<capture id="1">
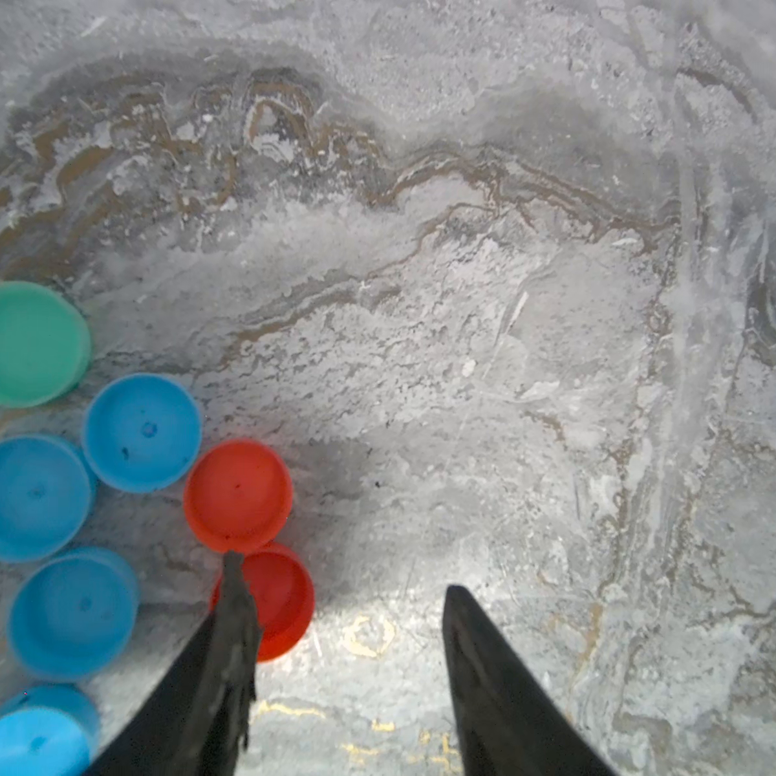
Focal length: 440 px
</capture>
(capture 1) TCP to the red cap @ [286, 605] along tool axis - 1.3 centimeters
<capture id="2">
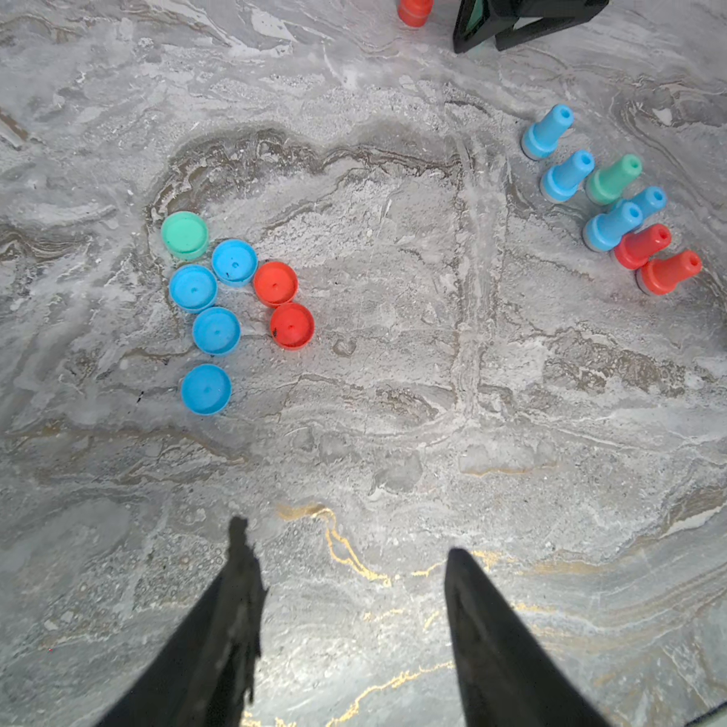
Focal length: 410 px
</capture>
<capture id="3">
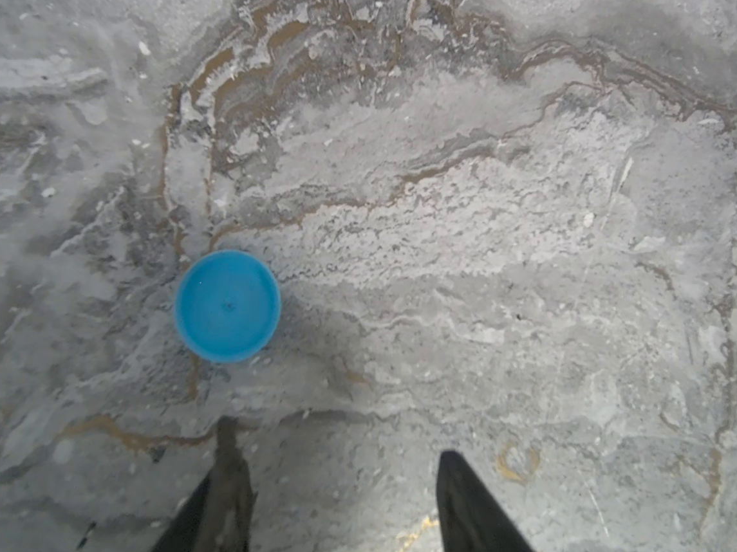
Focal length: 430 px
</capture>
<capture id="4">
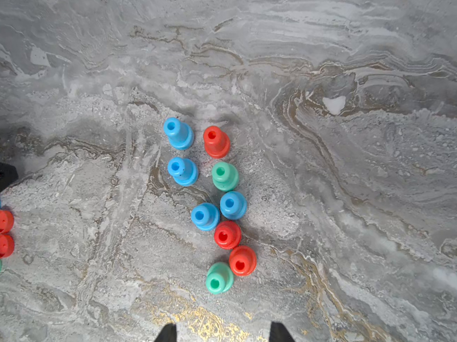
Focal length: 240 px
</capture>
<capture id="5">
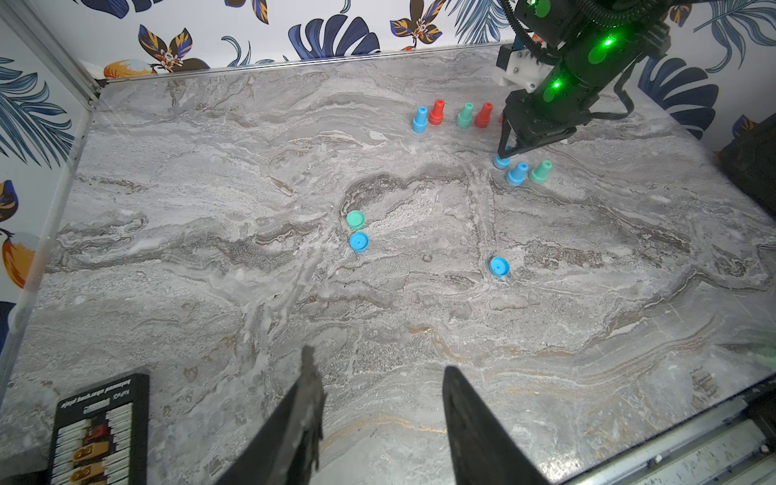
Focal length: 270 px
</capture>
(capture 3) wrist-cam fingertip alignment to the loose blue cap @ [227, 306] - left 3.0 centimeters; up 2.1 centimeters
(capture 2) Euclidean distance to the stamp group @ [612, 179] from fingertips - 33.1 centimeters
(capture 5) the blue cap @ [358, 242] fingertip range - 28.5 centimeters
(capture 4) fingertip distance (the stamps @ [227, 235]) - 12.3 centimeters
